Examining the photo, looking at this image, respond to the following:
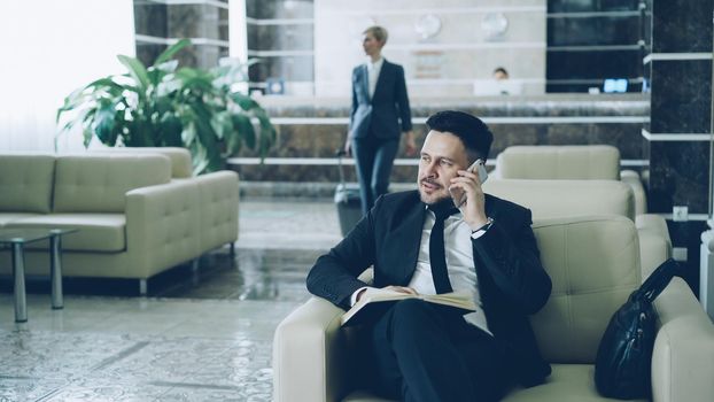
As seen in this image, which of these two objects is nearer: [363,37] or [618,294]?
[618,294]

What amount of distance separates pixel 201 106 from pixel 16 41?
5.70 ft

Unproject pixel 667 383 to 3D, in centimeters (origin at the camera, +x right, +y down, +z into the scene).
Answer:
(70, 41, 231)

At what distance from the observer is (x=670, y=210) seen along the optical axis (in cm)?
627

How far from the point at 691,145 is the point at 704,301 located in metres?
1.62

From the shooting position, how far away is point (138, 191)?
593 centimetres

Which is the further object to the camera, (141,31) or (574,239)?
(141,31)

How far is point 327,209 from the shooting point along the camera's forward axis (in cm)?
999

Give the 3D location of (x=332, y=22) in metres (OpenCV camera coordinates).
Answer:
(-0.33, -2.40, 13.80)

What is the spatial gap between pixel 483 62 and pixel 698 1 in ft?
24.1

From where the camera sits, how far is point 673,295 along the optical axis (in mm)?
2779

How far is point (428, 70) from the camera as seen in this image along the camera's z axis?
1360cm

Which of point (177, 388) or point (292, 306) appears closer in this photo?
point (177, 388)

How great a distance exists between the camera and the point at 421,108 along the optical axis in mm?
10547

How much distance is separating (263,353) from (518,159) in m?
1.99

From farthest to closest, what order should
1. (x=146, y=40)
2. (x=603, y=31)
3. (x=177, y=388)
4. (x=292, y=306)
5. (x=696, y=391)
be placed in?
(x=603, y=31)
(x=146, y=40)
(x=292, y=306)
(x=177, y=388)
(x=696, y=391)

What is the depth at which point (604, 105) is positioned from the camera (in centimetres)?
1023

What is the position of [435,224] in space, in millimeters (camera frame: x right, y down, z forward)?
(217, 65, 2834)

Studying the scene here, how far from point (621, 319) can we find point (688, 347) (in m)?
0.25

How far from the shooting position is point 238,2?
13312 mm

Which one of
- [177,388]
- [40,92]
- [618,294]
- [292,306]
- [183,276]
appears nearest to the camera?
[618,294]

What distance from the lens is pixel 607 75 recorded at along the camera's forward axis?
13328mm

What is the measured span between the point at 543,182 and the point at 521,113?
6.72m
